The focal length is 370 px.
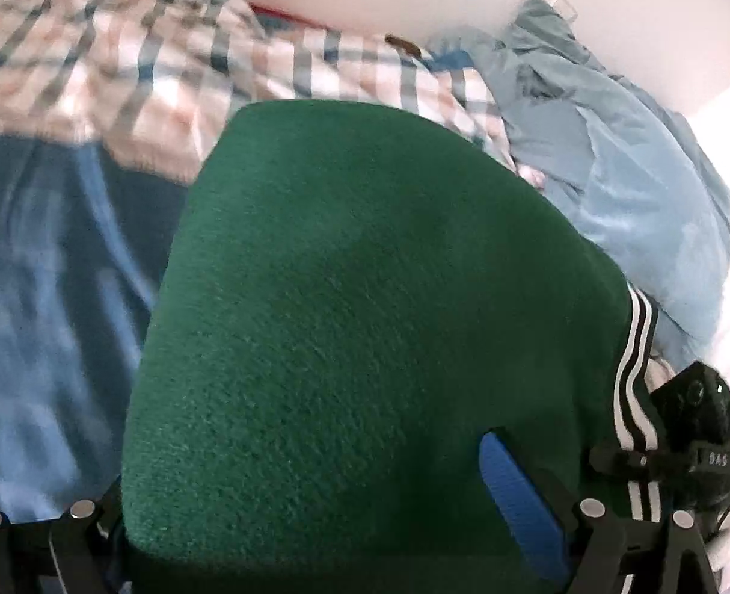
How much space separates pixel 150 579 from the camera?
0.185 ft

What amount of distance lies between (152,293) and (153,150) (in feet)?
0.563

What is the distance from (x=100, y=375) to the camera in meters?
0.215

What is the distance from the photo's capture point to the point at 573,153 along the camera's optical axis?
1.909 ft

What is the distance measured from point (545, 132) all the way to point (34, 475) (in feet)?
2.755

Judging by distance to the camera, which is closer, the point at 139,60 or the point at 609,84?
the point at 139,60

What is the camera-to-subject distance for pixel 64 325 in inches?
8.34

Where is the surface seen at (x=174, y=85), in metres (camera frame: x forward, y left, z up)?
(0.349, 0.221, 0.260)

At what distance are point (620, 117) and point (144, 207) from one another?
804 mm

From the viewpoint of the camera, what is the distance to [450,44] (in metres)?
0.646

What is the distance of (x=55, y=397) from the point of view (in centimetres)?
18.7

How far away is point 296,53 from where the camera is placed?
1.537 ft

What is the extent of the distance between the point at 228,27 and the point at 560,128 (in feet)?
2.010

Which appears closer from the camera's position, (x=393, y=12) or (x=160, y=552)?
(x=160, y=552)

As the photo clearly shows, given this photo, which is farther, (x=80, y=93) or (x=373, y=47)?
(x=373, y=47)

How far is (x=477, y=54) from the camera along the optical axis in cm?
61.3

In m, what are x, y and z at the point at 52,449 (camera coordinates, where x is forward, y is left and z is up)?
(0.170, 0.215, -0.102)

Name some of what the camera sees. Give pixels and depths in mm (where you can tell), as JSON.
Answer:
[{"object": "blue striped bedcover", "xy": [2, 301]}, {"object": "crumpled light blue quilt", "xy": [634, 175], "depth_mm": 519}, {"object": "checked blanket", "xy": [122, 73], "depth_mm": 329}, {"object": "folded green garment", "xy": [357, 349]}]
